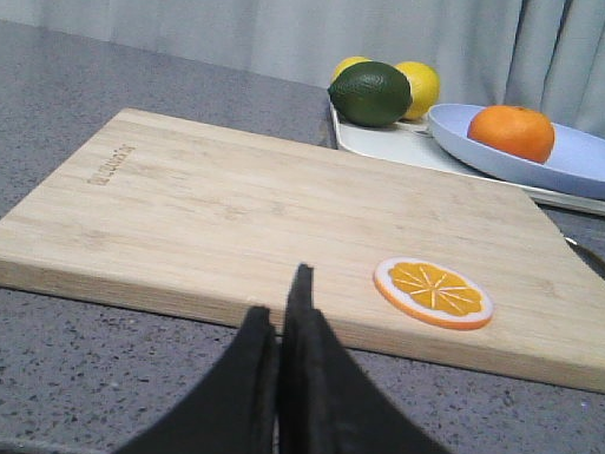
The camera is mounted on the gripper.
**Question:** How much does the orange @ (518,131) measure along its longest side?
A. 4 centimeters
B. 7 centimeters
**Answer:** B

**Question:** farther from camera: the orange @ (518,131) or the cutting board @ (177,217)?
A. the cutting board
B. the orange
**Answer:** B

